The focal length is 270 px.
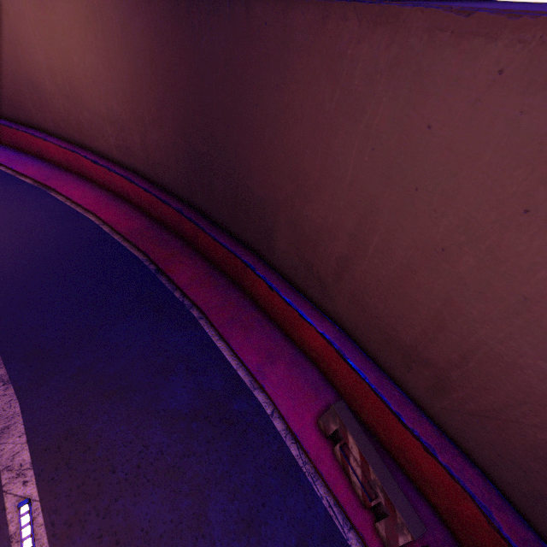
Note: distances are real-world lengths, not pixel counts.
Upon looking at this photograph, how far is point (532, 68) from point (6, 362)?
1139 centimetres

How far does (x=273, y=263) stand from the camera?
28.8ft

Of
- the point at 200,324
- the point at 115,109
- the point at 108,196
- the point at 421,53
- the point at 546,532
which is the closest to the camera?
the point at 421,53

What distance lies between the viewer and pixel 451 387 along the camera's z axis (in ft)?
17.3

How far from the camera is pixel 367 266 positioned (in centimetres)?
606

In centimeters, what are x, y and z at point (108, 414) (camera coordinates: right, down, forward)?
(-380, 326, 631)

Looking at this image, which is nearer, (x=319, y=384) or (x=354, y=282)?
(x=354, y=282)

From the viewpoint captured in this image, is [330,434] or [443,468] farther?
[330,434]

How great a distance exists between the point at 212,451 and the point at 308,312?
4034mm

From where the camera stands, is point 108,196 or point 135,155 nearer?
point 135,155

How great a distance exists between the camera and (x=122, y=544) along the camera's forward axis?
4.83 m

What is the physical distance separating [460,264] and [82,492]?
8.07m

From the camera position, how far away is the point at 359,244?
237 inches

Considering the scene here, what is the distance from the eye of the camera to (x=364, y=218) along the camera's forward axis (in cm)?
572

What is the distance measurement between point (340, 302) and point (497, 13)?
5.53m

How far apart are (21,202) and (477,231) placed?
16427 millimetres

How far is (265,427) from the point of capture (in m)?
6.59

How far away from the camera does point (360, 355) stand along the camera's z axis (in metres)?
6.85

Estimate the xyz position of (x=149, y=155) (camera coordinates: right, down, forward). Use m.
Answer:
(-5.15, -4.87, 11.34)

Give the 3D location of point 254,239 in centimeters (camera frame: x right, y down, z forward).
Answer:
(-64, -112, 910)

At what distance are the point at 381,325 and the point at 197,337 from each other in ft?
17.1

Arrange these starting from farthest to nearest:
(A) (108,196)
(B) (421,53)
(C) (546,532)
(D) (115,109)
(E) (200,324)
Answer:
(A) (108,196)
(D) (115,109)
(E) (200,324)
(C) (546,532)
(B) (421,53)

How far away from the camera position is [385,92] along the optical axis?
15.1 feet
